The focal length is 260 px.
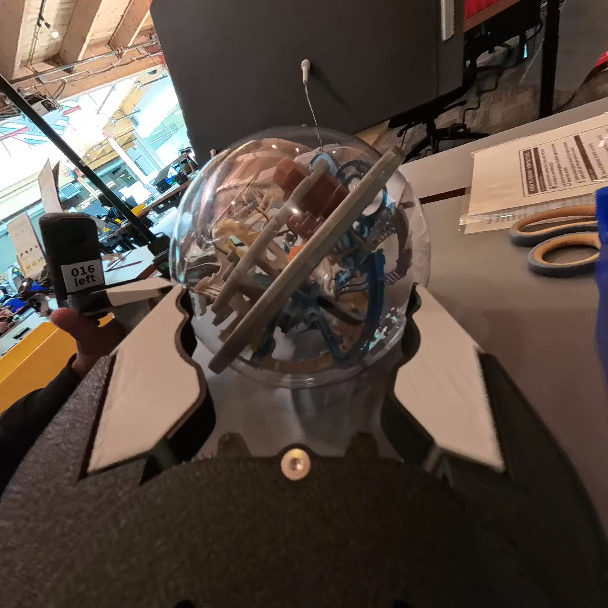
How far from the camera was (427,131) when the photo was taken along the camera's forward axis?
5.969ft

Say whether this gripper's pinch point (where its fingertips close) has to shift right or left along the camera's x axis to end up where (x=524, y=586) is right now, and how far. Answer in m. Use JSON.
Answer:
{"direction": "right", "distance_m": 0.033}

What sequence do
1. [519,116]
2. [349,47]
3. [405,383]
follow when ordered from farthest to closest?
1. [519,116]
2. [349,47]
3. [405,383]

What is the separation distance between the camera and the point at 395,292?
13.7 cm

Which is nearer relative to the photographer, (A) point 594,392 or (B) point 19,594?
(B) point 19,594

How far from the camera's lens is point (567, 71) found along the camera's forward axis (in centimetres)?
142.5

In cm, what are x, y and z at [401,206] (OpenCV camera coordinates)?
(5.3, -5.3, 13.9)

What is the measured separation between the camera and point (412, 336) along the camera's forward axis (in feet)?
0.325

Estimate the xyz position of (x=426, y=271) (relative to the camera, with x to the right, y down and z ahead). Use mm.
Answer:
(74, -20, 154)

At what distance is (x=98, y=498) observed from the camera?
51mm

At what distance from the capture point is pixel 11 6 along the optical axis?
10.854ft

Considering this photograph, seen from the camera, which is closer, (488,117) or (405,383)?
(405,383)

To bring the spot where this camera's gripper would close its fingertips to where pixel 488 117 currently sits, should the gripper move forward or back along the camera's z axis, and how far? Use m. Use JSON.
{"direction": "forward", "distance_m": 1.915}

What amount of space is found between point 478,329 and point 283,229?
18.8 centimetres

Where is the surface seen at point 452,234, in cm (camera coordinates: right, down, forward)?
(17.7, -8.2, 30.4)

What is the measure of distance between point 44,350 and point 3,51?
654.1 cm

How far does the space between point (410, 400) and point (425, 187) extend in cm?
43.4

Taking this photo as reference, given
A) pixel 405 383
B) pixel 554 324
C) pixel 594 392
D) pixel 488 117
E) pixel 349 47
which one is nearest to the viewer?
pixel 405 383

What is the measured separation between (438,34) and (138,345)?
11.83 inches

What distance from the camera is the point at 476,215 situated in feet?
1.003

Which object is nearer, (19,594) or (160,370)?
(19,594)

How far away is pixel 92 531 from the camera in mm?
46

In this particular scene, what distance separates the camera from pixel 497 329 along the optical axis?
0.205m

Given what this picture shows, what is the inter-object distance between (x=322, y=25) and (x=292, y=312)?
1.010 feet

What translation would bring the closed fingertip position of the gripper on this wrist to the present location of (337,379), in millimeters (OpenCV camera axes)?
(20, 60, 3)

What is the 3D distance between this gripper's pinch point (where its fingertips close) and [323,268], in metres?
0.030

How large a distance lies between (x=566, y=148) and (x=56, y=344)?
2.815ft
